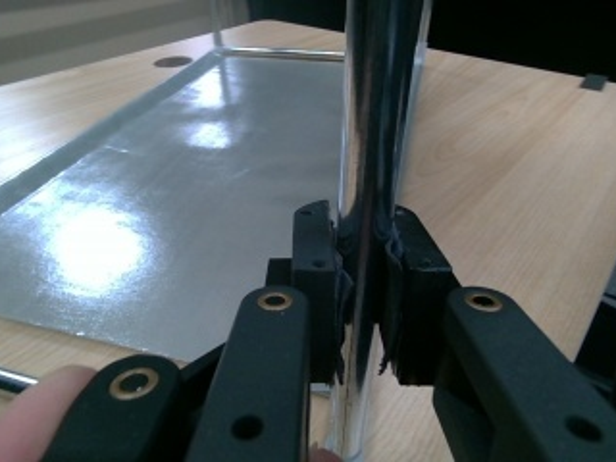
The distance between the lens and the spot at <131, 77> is 49.1 centimeters.
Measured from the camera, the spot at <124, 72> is 51.0 centimeters away.
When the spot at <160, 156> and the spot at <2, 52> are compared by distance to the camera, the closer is the spot at <160, 156>.
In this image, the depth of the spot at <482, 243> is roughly 23.9 centimeters.
